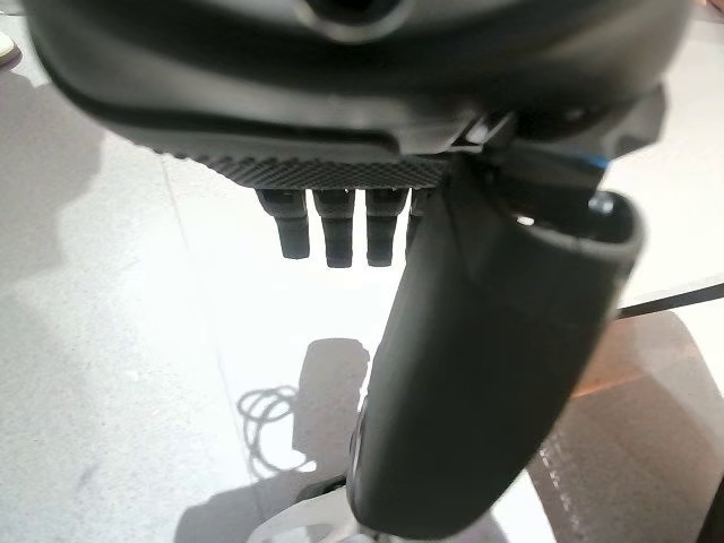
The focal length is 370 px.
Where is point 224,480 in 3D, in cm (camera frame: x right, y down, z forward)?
(-18.2, 26.5, 46.0)

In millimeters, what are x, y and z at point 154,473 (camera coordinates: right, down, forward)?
(-264, 252, 451)

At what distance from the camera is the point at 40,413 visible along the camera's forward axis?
460mm

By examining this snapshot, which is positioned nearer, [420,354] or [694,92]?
[420,354]

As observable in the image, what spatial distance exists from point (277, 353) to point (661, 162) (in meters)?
0.852

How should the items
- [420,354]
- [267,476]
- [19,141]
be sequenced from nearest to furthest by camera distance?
1. [420,354]
2. [267,476]
3. [19,141]

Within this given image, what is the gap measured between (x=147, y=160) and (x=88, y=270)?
0.226 metres

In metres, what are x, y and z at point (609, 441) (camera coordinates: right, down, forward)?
(0.337, 0.247, 0.521)

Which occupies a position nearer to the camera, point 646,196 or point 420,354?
point 420,354

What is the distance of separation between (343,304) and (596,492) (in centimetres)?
43.4

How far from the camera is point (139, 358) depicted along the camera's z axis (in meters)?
0.504

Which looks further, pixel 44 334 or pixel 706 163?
pixel 706 163

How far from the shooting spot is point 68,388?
475 millimetres

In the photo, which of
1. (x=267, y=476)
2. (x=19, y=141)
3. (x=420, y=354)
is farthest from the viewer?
(x=19, y=141)

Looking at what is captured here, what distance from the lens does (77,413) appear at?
465 millimetres

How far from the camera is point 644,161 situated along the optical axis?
0.764 meters

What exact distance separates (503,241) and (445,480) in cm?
4.4

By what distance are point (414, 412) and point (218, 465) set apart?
19.82 inches

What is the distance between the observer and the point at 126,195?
0.624 m

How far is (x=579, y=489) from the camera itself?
0.495m

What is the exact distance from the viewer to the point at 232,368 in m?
0.519

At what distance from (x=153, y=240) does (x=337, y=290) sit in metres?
0.305

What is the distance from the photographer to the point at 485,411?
5.7 cm
